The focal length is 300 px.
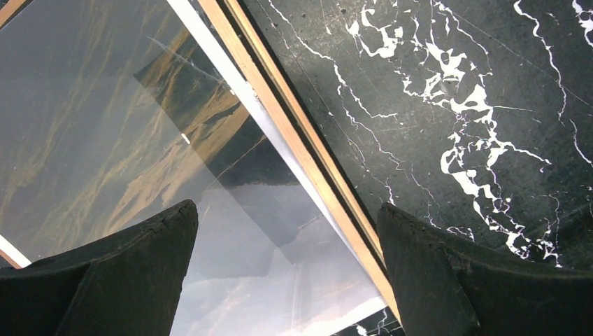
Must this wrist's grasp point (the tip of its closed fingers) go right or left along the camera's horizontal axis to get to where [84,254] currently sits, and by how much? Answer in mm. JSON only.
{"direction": "left", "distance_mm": 53}

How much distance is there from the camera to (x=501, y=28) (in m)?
0.22

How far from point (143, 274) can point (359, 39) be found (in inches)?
8.45

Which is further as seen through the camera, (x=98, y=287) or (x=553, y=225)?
(x=553, y=225)

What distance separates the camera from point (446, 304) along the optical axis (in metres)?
0.08

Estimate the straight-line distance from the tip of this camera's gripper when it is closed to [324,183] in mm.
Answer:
115

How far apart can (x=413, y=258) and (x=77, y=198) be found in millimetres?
298

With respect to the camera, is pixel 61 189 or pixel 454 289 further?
pixel 61 189

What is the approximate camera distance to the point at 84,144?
0.26 metres

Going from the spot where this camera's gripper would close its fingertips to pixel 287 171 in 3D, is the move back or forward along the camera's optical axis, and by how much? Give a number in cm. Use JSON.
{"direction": "forward", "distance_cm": 11.2}

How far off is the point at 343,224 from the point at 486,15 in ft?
0.65

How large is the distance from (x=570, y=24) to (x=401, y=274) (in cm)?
24.3

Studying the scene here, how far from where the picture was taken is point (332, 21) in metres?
0.23

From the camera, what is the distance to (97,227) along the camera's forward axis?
0.944ft

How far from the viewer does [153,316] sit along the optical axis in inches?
4.00

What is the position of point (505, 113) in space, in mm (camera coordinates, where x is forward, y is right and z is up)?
(242, 174, 46)

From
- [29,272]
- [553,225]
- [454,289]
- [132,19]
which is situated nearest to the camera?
[29,272]

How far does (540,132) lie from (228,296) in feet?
1.04

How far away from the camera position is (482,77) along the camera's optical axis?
0.769ft

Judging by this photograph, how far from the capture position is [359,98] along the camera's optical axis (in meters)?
0.24

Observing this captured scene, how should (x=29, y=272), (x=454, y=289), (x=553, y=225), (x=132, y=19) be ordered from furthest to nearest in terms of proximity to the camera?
(x=553, y=225) > (x=132, y=19) > (x=454, y=289) > (x=29, y=272)

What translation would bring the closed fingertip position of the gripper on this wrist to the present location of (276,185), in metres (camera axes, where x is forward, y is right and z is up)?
(0.117, -0.010, 0.005)

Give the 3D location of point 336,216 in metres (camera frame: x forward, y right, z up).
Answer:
(0.270, 0.040, -0.041)

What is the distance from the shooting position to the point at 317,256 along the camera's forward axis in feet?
0.94

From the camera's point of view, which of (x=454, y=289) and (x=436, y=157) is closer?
(x=454, y=289)

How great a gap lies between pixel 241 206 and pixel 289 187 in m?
0.05

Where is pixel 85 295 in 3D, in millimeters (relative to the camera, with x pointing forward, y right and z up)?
(68, -47, -28)
